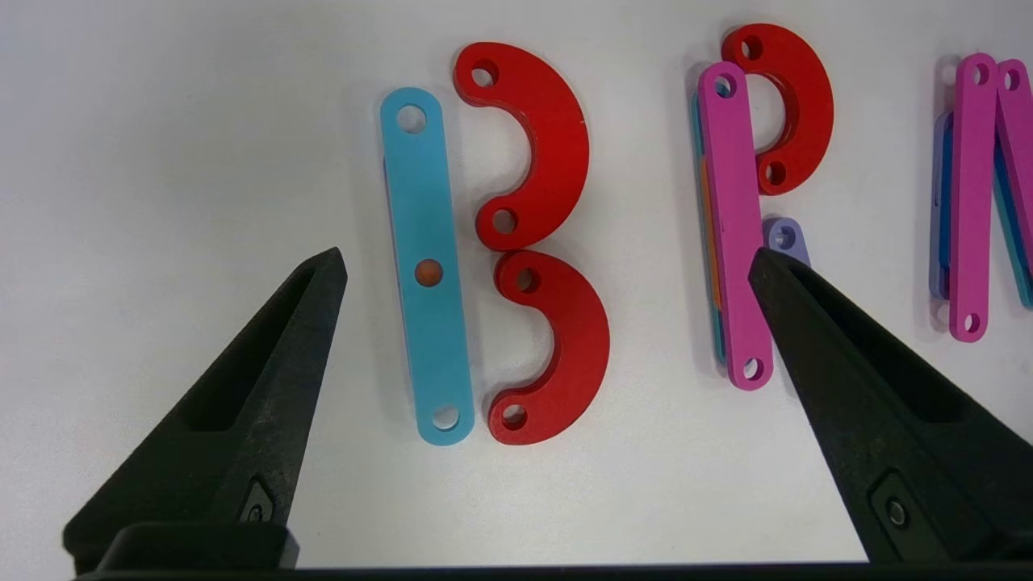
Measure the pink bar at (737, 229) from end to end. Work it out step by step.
Actual span ≈ 13.0 cm
Edges: (720, 63), (754, 389)
Span in the image = √((754 - 720)² + (389 - 63)²) = 328 px
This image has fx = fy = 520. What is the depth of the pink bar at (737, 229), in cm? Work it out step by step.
Depth = focal length × actual span / span in the image = 520 × 13.0 / 328 = 20.6 cm
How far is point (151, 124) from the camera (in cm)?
16.0
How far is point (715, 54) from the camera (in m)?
0.209
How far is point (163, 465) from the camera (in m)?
0.066
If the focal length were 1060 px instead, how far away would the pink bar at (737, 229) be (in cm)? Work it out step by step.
Depth = focal length × actual span / span in the image = 1060 × 13.0 / 328 = 42.0 cm
